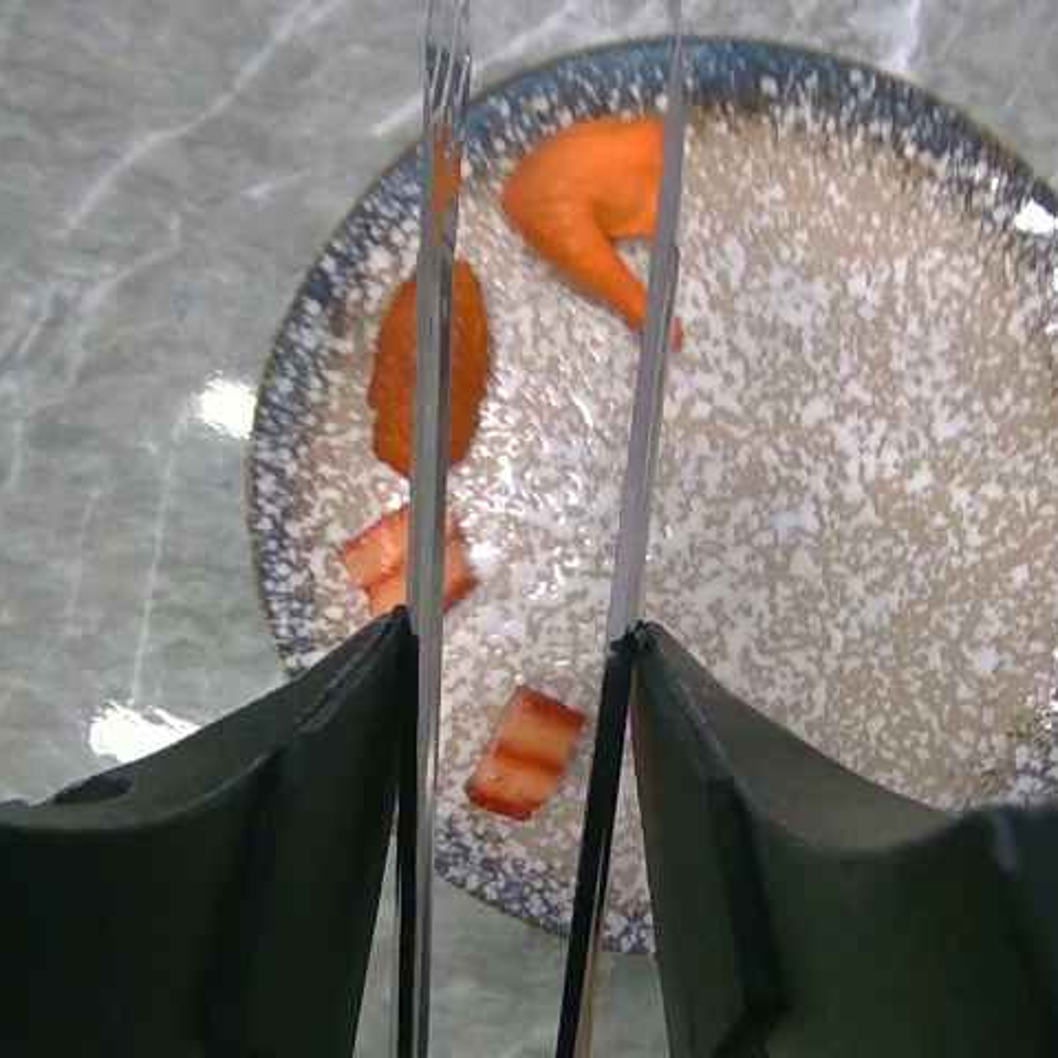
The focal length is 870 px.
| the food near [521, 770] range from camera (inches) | 9.3 |
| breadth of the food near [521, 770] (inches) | 0.8 |
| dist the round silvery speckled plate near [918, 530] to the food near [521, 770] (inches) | 5.6 |
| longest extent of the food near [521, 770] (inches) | 1.4 |
